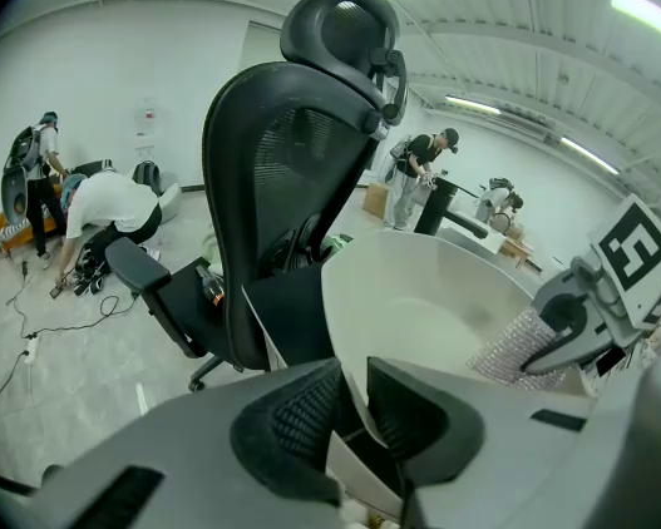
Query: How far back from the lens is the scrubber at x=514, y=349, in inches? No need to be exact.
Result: 5 inches.
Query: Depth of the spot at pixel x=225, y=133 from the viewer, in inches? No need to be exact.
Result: 5 inches.
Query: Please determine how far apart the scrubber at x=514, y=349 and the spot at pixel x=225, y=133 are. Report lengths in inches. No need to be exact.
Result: 12 inches.
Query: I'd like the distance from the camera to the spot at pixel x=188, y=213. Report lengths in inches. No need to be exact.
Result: 78 inches.
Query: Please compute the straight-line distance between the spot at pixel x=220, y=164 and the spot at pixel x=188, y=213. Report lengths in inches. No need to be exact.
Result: 99 inches.
